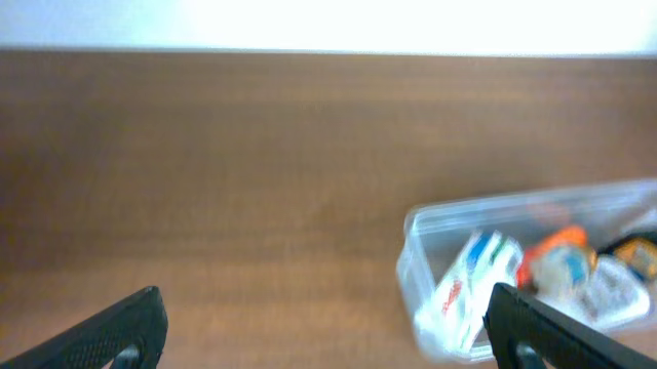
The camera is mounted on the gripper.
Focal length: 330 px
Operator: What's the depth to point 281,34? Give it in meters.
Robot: 0.603 meters, roughly.
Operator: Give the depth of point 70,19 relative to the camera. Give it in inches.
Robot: It's roughly 21.8 inches from the lens.
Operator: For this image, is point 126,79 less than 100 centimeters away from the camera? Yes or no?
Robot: yes
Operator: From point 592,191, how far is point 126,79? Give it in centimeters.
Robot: Just about 68.1 centimeters.
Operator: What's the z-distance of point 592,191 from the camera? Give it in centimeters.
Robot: I'd estimate 34.8 centimeters.
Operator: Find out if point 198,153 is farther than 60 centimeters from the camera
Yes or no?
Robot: no
